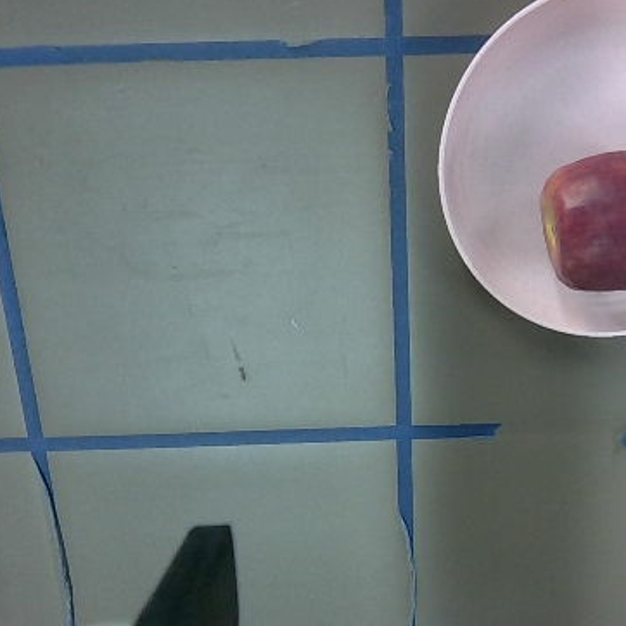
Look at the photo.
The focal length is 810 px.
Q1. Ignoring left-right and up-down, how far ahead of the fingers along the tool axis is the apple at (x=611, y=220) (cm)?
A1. 26.6cm

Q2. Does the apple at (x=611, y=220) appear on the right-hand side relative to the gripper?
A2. Yes

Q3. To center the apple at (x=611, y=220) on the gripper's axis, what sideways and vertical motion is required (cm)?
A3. 7.9cm right; 4.9cm up

